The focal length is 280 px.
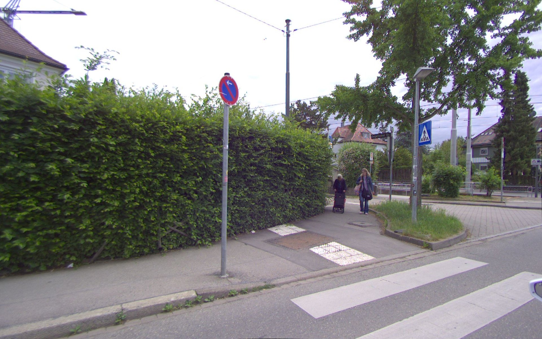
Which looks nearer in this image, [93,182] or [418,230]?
[93,182]

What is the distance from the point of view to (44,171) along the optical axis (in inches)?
159

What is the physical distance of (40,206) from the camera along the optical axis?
394 centimetres

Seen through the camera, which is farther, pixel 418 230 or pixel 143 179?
pixel 418 230

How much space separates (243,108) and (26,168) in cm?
416

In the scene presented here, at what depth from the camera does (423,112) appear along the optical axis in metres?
10.0

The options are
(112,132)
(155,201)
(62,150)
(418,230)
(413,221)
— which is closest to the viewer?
(62,150)

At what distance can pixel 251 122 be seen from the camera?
658 centimetres

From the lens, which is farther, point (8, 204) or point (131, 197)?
point (131, 197)

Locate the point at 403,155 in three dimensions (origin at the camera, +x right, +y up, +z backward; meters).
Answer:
(20.53, 2.42, -43.80)

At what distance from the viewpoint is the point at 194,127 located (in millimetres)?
5530

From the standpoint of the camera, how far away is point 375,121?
1058 cm

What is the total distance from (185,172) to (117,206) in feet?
4.22

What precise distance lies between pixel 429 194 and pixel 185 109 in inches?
724

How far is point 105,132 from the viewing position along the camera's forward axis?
447 cm

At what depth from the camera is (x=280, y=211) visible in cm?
761

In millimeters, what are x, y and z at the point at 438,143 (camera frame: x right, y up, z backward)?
(38073, 6088, -64010)

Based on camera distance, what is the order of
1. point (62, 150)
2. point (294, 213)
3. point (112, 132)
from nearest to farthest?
1. point (62, 150)
2. point (112, 132)
3. point (294, 213)

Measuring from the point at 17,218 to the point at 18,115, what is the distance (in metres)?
1.40

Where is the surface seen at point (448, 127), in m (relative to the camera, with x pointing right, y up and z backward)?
(12.15, 2.91, -19.26)

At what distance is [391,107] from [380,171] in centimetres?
3604

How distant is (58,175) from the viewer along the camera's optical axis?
4.20 meters

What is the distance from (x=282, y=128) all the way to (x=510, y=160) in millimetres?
38222
